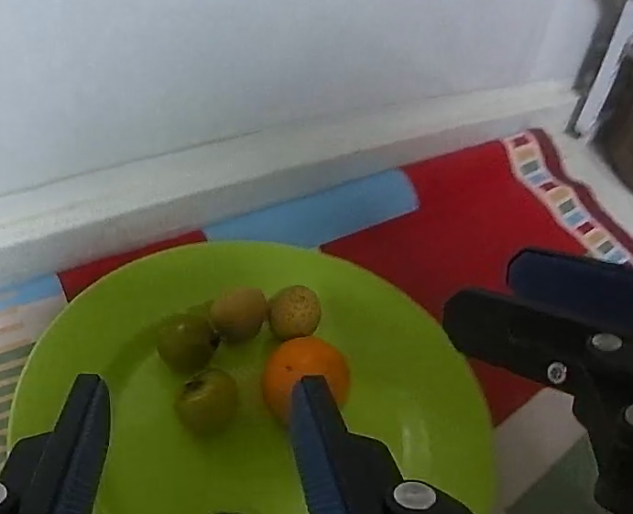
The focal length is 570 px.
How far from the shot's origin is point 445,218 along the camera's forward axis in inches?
15.30

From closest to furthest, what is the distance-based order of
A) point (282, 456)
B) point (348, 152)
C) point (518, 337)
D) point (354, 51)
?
point (518, 337), point (282, 456), point (354, 51), point (348, 152)

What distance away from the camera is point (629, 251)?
43.2 cm

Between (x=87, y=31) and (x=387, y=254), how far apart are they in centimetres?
22.0

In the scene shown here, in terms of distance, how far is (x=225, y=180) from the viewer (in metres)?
0.310

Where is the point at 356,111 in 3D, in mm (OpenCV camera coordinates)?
(28, -94, 361)

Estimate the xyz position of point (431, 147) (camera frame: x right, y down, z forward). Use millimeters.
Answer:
(87, -81, 411)

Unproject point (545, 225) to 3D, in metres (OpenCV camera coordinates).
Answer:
(0.184, -0.023, 0.423)

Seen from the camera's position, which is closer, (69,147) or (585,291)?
(585,291)

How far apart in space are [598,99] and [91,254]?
0.502 meters

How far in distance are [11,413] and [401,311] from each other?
0.200m

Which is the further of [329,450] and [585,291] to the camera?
[585,291]

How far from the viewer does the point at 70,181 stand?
26.1 centimetres

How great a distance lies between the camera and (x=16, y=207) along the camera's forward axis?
24.7 centimetres

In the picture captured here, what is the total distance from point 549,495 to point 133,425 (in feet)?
0.696

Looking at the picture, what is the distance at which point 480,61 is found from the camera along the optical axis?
411 millimetres

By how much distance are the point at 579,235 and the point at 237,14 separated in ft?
1.063

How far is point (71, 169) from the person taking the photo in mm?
258

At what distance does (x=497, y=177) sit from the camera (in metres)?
0.439

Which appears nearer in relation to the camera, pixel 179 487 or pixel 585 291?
pixel 585 291

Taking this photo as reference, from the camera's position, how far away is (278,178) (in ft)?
1.089

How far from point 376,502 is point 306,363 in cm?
15.5

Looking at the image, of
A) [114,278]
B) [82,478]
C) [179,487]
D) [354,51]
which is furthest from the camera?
[354,51]
